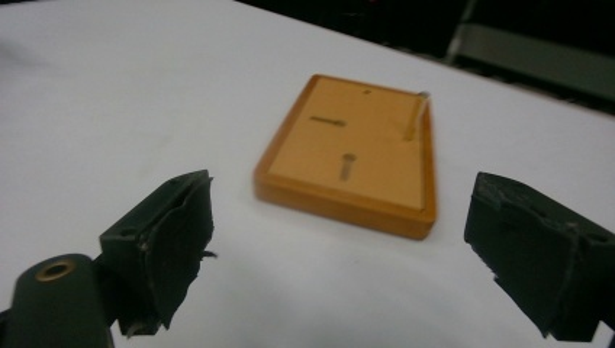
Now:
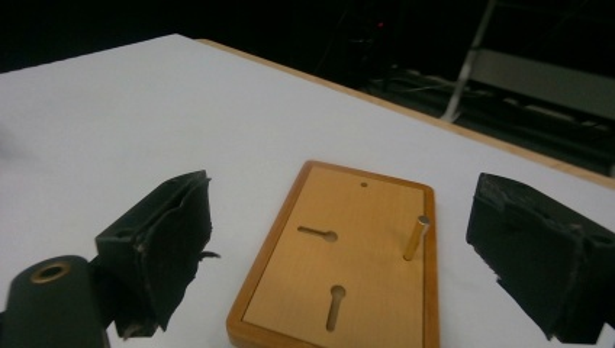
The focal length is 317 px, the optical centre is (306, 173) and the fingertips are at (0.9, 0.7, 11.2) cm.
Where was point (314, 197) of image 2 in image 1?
[322, 99]
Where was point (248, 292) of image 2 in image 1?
[270, 156]
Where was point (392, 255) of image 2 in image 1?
[394, 137]
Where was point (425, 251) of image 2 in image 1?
[423, 134]
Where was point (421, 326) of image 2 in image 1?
[420, 181]
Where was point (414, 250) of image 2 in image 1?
[412, 133]
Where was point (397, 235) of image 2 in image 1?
[398, 125]
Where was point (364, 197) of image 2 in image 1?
[368, 100]
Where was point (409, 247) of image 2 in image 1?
[408, 131]
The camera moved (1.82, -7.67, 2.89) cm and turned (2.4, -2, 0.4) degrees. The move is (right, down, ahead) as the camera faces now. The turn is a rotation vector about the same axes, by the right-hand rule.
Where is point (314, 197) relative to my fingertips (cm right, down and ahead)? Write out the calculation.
Same point in image 1: (322, 99)
Lens distortion: small
Without the rotation = (322, 99) rotated by (-2.4, 2, -0.4) degrees = (332, 113)
Shift in y = 113 - 197 = -84 px
Pixels from centre = 113 - 173 = -60 px
Depth = (focal length * move down - pixels from centre * move ahead) / shift = (317 * (-7.67) - (-60) * 2.89) / (-84) = (-2431.39 - (-173.4)) / (-84) = -2257.99 / (-84) = 26.9 cm
Right of the camera = (x - centre x) * depth / focal length = (314 - 306) * 26.9 / 317 = 0.7 cm
Down from the camera = (y - centre y) * depth / focal length = (197 - 173) * 26.9 / 317 = 2.0 cm
Offset = (right, down, depth) - fingertips = (0.7, 2.0, 26.9) - (0.9, 0.7, 11.2) = (-0.2, 1.3, 15.7) cm
If I closed now, would that point be between the fingertips? no
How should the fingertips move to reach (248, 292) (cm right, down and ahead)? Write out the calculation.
Same point in image 1: (270, 156)
Lens distortion: small
Without the rotation = (270, 156) rotated by (-2.4, 2, -0.4) degrees = (281, 170)
Shift in y = 170 - 292 = -122 px
Pixels from centre = 170 - 173 = -3 px
Depth = (focal length * move down - pixels from centre * move ahead) / shift = (317 * (-7.67) - (-3) * 2.89) / (-122) = (-2431.39 - (-8.67)) / (-122) = -2422.72 / (-122) = 19.9 cm
Right of the camera = (x - centre x) * depth / focal length = (248 - 306) * 19.9 / 317 = -3.6 cm
Down from the camera = (y - centre y) * depth / focal length = (292 - 173) * 19.9 / 317 = 7.5 cm
Offset = (right, down, depth) - fingertips = (-3.6, 7.5, 19.9) - (0.9, 0.7, 11.2) = (-4.5, 6.8, 8.7) cm
If I closed now, would that point be between the fingertips? no
